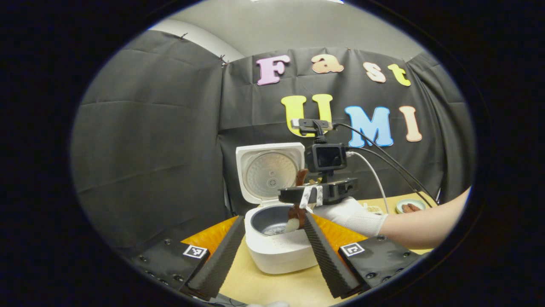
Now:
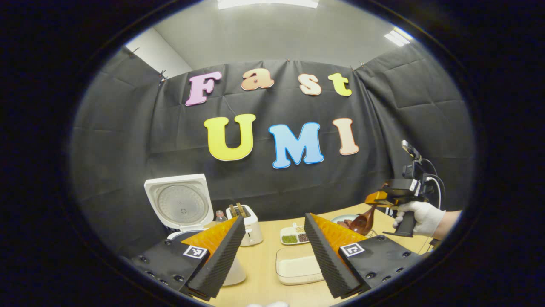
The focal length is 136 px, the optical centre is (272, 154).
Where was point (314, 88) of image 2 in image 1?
[378, 76]
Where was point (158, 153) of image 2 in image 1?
[228, 130]
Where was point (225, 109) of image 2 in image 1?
[300, 89]
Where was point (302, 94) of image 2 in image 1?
[370, 80]
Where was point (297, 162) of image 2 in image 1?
[370, 143]
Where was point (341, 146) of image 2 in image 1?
[407, 132]
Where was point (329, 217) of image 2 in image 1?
[394, 201]
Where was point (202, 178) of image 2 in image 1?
[301, 146]
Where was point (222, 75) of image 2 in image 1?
[291, 58]
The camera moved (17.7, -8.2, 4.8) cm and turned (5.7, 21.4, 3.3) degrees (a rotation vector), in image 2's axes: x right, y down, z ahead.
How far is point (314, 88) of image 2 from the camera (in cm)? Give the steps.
Match in image 1: (378, 76)
Lens distortion: too large to triangulate
Estimated depth ~ 91.1 cm
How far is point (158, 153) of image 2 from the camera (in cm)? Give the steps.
Match in image 1: (228, 130)
Lens distortion: too large to triangulate
Estimated depth ~ 75.1 cm
